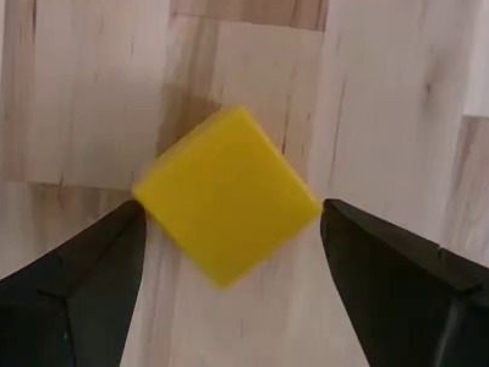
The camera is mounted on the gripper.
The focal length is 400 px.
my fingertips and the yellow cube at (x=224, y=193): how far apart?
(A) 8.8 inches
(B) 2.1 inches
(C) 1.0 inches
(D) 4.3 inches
C
